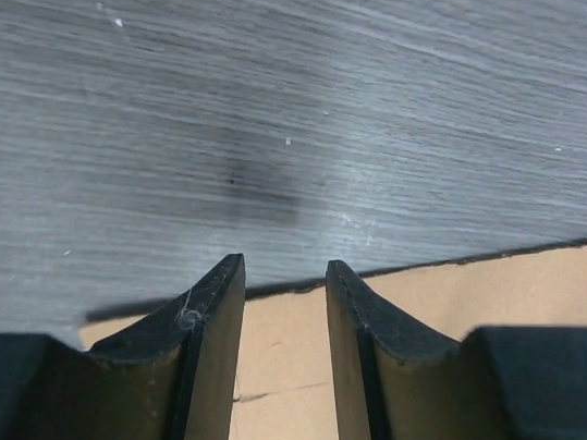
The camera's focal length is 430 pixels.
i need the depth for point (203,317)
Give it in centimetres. 9.1
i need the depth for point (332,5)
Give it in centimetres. 13.7
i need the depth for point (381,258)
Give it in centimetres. 18.4
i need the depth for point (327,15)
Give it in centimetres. 13.8
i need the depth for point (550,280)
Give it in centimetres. 21.1
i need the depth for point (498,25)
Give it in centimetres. 15.0
